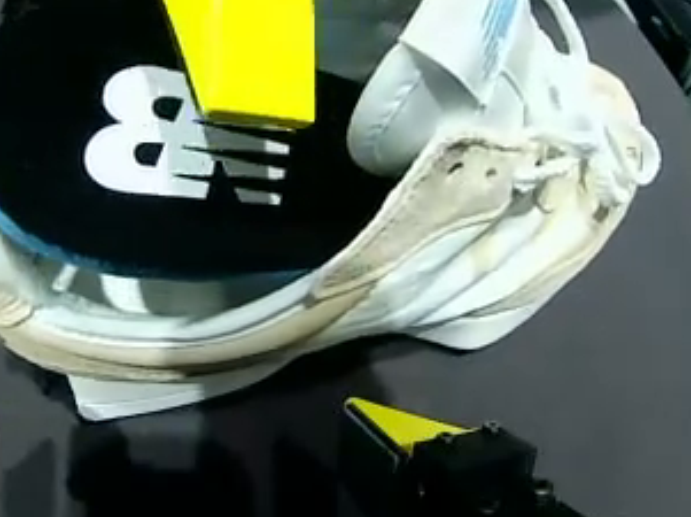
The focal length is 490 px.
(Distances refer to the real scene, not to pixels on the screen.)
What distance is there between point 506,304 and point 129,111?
13.8 centimetres

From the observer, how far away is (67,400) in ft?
0.524

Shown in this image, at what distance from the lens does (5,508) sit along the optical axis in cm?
13.8

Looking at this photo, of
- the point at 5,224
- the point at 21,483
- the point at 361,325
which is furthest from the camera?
the point at 21,483

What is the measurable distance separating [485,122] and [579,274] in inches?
6.36

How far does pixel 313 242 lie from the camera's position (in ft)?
0.321

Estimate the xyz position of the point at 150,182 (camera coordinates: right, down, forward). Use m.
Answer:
(-0.036, -0.014, 0.084)

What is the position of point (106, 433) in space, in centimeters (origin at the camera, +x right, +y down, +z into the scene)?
(-8.6, 6.8, 16.0)

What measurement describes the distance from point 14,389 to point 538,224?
204 mm

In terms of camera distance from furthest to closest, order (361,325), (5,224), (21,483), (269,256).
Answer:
(21,483)
(361,325)
(269,256)
(5,224)

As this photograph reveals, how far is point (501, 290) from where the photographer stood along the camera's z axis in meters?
0.156

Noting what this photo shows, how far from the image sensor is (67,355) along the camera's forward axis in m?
0.097

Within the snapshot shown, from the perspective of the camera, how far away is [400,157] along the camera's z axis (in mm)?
93

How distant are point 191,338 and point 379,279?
4.3 cm

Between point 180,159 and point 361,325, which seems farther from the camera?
point 361,325

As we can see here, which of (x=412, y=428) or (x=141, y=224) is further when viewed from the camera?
(x=412, y=428)

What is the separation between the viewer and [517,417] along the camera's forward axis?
0.195 meters

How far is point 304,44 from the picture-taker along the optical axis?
75 mm

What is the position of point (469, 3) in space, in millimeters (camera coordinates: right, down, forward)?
(23, -40, 70)

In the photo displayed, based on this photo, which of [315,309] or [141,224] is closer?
[141,224]

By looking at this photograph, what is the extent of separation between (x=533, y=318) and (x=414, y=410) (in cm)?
7.1

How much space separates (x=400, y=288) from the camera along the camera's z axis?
0.115 m

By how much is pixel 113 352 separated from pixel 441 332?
0.403 feet
